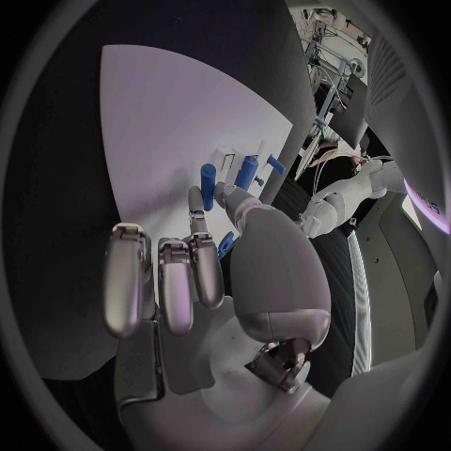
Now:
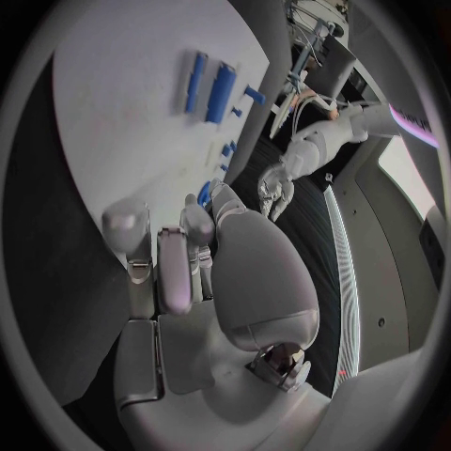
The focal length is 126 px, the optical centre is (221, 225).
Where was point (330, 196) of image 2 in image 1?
[353, 242]
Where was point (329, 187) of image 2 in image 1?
[353, 232]
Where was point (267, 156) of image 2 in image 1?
[291, 196]
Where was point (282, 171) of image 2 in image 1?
[299, 229]
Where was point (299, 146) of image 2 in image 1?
[318, 206]
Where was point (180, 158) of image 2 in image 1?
[208, 223]
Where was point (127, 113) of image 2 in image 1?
[169, 205]
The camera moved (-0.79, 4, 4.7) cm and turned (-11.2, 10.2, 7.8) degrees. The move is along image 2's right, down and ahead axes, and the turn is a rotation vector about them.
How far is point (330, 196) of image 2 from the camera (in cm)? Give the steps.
Same point in image 1: (353, 242)
Lens distortion: too large to triangulate
Estimated depth ~ 208.3 cm
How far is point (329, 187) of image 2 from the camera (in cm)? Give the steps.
Same point in image 1: (353, 232)
Lens distortion: too large to triangulate
Estimated depth ~ 219.8 cm
